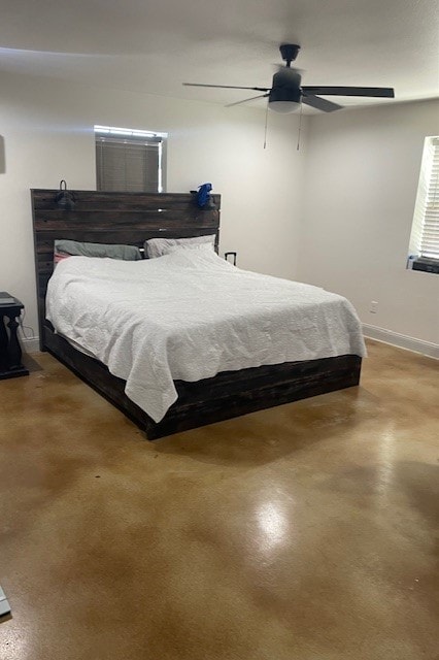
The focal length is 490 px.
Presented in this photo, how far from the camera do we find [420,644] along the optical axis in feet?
5.69

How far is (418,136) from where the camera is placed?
189 inches

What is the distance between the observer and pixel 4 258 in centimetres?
439

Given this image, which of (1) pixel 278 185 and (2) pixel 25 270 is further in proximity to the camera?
(1) pixel 278 185

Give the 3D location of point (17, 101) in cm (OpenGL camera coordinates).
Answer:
(-171, 193, -415)

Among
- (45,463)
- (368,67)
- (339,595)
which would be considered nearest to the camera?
(339,595)

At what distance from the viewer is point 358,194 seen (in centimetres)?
551

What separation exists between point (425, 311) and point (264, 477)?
3079mm

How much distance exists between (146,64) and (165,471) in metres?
2.85

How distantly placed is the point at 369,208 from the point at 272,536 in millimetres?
4131

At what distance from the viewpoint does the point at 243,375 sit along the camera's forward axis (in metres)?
3.40

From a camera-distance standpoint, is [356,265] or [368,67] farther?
[356,265]

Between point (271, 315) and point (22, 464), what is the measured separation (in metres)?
1.85

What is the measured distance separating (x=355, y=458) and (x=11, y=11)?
3.09 meters

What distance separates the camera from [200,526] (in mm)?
2316

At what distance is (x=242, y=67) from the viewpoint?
356 centimetres

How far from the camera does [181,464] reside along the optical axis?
2830mm

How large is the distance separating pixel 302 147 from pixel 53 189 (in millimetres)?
3125

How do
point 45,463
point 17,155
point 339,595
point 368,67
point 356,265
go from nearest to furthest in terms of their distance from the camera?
point 339,595 → point 45,463 → point 368,67 → point 17,155 → point 356,265

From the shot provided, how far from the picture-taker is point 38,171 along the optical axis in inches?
173

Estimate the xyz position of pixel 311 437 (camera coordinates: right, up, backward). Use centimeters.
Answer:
(60, -70, -321)

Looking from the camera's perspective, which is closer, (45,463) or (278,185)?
(45,463)

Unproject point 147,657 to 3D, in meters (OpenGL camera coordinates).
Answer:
(-0.24, -1.10, -1.65)
